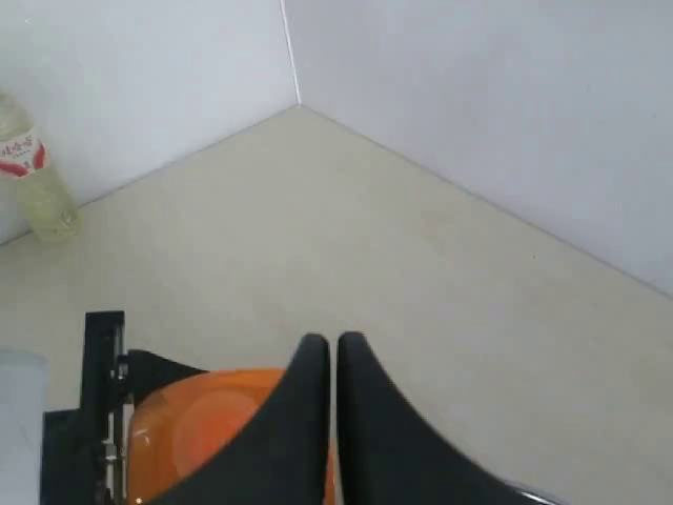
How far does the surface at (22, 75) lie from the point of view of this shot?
622 mm.
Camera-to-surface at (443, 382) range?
472 mm.
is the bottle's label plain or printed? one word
Printed
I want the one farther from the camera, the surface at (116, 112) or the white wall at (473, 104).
The surface at (116, 112).
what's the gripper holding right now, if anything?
It doesn't appear to be holding anything.
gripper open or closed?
It's closed or very nearly closed, with only a thin gap between the dark fingers.
